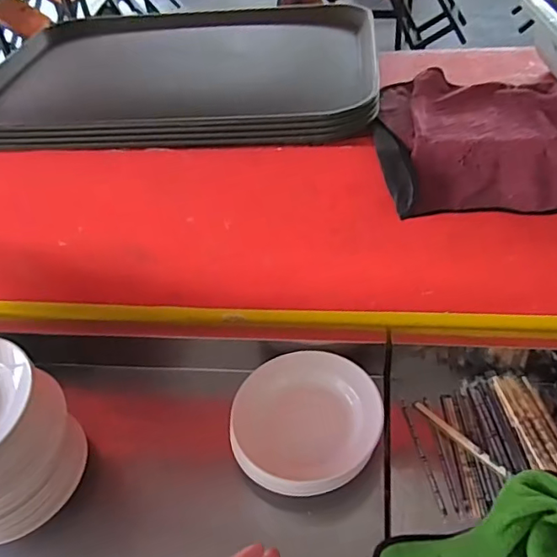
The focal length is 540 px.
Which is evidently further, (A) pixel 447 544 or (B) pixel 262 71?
(B) pixel 262 71

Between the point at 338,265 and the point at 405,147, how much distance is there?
227mm

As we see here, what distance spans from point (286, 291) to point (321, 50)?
15.03 inches

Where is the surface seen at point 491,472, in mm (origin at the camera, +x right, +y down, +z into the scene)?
(309, 281, 753)

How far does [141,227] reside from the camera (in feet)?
2.780

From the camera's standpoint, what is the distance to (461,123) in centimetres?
67.9

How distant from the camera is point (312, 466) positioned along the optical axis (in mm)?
775

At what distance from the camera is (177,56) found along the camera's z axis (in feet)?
2.861

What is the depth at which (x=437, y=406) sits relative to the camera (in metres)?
0.859

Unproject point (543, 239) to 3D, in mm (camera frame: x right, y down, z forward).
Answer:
(359, -52, 720)

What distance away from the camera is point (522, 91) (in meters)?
0.700

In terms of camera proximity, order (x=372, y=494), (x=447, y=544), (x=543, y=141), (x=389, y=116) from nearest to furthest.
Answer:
(x=447, y=544), (x=543, y=141), (x=389, y=116), (x=372, y=494)

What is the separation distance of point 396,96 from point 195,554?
2.430ft

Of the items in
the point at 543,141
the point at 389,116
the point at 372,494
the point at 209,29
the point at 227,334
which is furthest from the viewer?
the point at 227,334

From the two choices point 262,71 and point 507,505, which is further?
point 262,71

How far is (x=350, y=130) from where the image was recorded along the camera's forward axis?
66.4 centimetres

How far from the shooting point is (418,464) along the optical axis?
2.611 ft

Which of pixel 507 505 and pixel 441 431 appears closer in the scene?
pixel 507 505

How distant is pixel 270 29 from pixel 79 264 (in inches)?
19.14

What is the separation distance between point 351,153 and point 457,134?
0.129 meters

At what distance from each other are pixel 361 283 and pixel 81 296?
495 millimetres

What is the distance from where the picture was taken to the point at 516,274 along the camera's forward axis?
0.763 m

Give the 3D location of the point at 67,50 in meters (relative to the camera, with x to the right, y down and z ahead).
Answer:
(-0.310, -0.333, 0.823)
